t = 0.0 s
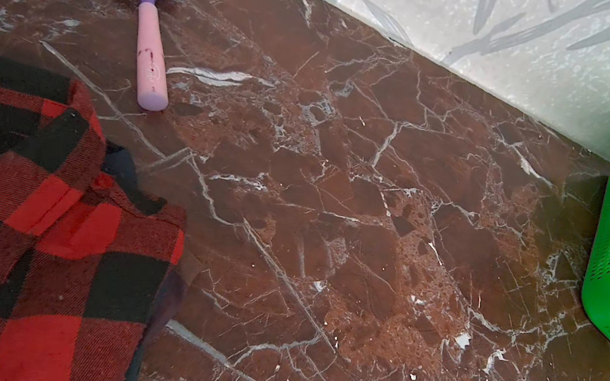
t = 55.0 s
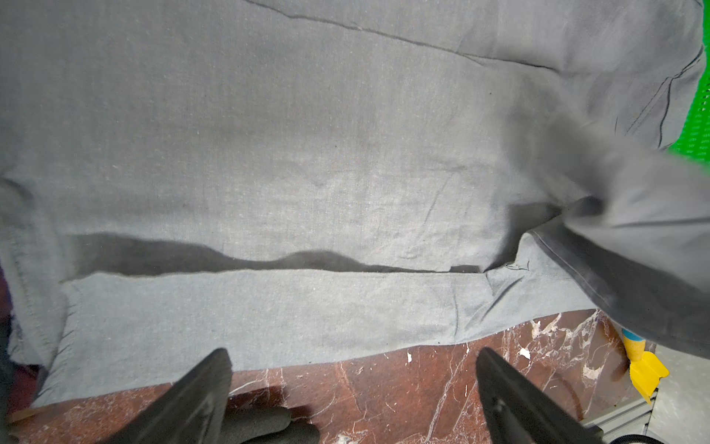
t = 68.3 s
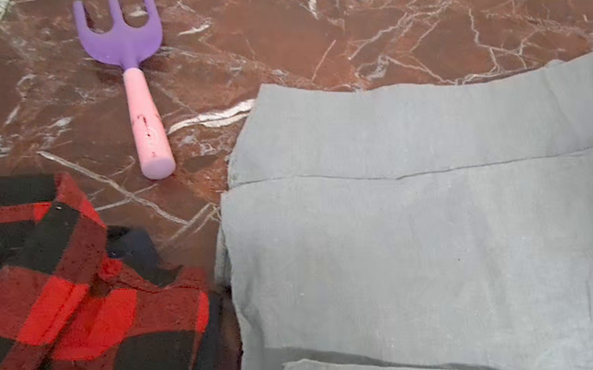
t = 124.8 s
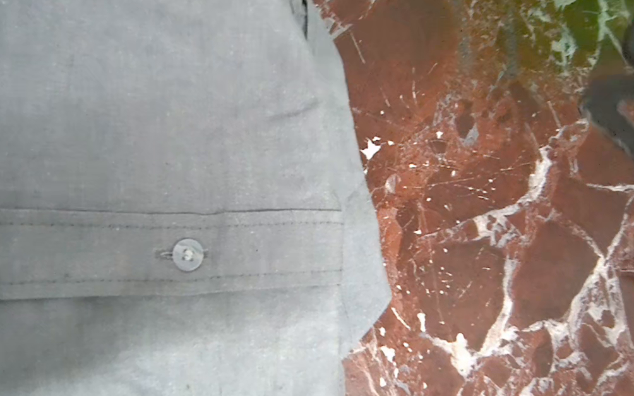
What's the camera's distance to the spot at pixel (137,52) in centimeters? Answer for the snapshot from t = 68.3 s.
roughly 46.0 cm
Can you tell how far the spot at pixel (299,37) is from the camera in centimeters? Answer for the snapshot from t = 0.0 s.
roughly 46.8 cm
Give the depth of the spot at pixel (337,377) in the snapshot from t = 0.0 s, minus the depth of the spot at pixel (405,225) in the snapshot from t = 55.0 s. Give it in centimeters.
9.6 cm
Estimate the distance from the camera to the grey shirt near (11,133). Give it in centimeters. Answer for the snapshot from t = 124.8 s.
roughly 14.4 cm
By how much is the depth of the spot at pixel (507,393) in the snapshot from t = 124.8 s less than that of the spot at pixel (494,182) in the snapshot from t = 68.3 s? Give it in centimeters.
12.3 cm
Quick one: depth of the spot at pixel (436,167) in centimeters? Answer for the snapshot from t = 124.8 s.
roughly 27.5 cm
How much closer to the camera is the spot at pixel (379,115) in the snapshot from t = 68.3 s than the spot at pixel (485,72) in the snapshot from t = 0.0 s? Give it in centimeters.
17.0 cm
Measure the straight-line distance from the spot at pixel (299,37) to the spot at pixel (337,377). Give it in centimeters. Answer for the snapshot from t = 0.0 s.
roughly 36.4 cm
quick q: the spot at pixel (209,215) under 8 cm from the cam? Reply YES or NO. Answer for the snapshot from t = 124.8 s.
NO
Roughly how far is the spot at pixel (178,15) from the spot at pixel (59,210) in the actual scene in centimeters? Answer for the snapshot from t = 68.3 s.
roughly 28.8 cm
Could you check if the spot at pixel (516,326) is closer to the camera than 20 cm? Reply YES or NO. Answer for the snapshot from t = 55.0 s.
NO
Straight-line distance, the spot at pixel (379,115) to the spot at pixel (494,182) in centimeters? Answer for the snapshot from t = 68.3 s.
roughly 11.7 cm
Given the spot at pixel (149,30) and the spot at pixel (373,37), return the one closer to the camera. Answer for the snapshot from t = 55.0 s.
the spot at pixel (149,30)
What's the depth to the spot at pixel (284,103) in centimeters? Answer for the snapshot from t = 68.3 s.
roughly 44.7 cm
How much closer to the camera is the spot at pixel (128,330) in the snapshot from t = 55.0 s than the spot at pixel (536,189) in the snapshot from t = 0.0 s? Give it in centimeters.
37.6 cm
